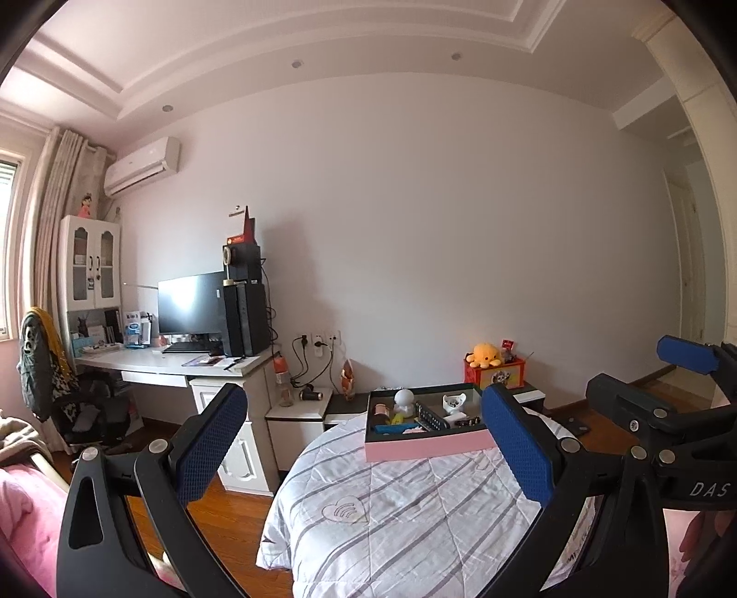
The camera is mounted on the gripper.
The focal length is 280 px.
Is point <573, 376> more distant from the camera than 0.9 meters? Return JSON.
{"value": true}
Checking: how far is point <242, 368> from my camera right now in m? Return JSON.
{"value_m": 1.14}
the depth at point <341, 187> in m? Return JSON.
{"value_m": 1.62}
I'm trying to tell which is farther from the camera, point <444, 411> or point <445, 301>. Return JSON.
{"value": "point <445, 301>"}
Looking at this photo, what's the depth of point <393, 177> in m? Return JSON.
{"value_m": 1.60}
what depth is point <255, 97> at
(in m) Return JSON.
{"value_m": 1.62}
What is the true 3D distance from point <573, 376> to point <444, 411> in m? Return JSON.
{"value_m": 1.65}
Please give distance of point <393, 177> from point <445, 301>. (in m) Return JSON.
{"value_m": 0.81}
